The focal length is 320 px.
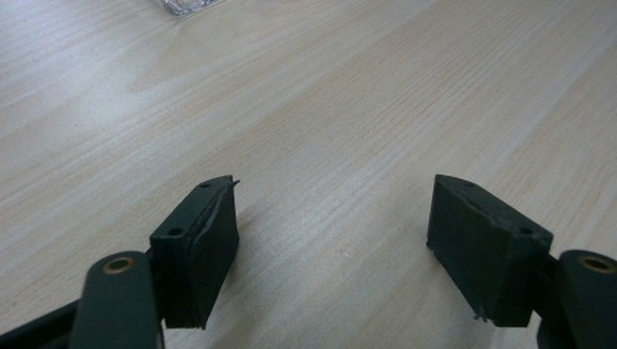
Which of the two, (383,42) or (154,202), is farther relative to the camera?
(383,42)

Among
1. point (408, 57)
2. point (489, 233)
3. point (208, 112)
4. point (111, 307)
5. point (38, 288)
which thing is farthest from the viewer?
point (408, 57)

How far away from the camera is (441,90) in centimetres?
14.9

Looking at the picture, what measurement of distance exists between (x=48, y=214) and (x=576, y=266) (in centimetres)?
15.5

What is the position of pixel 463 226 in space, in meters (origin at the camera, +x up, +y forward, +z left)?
(-0.013, 0.080, -0.039)

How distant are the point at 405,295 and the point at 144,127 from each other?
12.2 cm

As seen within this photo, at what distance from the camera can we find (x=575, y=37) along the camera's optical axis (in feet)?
0.565

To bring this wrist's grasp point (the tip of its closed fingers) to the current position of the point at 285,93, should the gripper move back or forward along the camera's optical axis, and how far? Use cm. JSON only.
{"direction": "forward", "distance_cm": 3.3}

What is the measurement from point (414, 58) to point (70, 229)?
16.6 centimetres

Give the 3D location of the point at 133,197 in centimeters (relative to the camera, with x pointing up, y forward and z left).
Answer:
(-0.8, 11.7, 6.6)

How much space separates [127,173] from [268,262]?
67 millimetres

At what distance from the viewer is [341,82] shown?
0.151m

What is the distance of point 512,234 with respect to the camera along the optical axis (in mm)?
65

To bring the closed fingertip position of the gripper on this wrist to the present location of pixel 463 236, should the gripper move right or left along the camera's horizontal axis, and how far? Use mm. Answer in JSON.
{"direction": "right", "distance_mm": 30}

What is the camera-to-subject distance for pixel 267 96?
0.476 feet

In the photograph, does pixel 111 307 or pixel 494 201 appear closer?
pixel 111 307

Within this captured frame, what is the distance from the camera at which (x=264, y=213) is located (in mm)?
115

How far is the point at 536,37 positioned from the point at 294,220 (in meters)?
0.169

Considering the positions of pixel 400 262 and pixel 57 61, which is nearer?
pixel 400 262

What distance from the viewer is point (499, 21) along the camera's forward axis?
0.587ft

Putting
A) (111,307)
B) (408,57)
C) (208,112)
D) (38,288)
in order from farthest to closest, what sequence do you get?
(408,57)
(208,112)
(38,288)
(111,307)

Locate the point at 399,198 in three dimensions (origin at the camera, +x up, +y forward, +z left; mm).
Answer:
(-9, 119, -34)

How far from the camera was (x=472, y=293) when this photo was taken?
0.255 feet

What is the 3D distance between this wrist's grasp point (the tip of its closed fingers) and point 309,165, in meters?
0.019

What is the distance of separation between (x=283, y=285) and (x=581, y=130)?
5.69 inches

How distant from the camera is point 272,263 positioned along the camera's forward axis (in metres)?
0.106

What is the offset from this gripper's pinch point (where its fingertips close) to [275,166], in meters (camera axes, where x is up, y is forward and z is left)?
(0.011, 0.012, 0.023)
